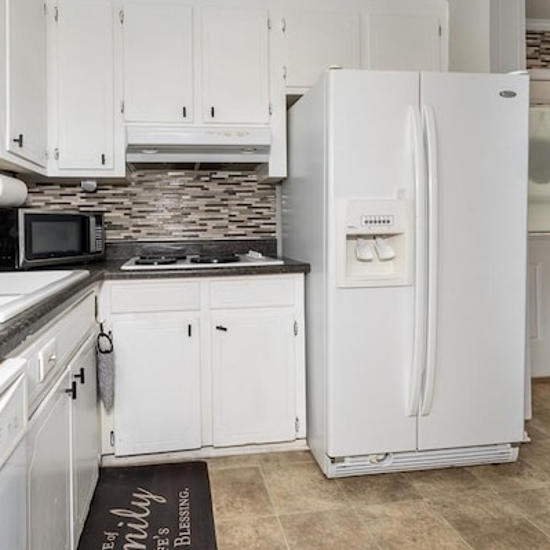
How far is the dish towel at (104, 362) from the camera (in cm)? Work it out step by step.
Edge pixels: (103, 324), (105, 411)
True span: about 37.7 cm
Span in pixels = sqrt((105 - 103)^2 + (411 - 324)^2) = 87 px
Focal length: about 430 px
Distance from the camera = focal length * true span / span in pixels = 430 * 37.7 / 87 = 186.3 cm
